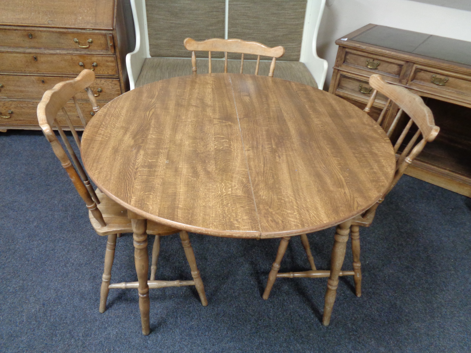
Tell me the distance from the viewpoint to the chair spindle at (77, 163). 149 centimetres.
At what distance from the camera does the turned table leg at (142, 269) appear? 149 centimetres.
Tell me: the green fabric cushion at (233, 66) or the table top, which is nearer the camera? The table top.
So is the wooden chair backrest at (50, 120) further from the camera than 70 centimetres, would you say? Yes.
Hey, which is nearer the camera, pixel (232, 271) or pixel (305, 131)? Pixel (305, 131).
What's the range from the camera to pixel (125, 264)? 190 centimetres.
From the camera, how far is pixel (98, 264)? 189 centimetres.
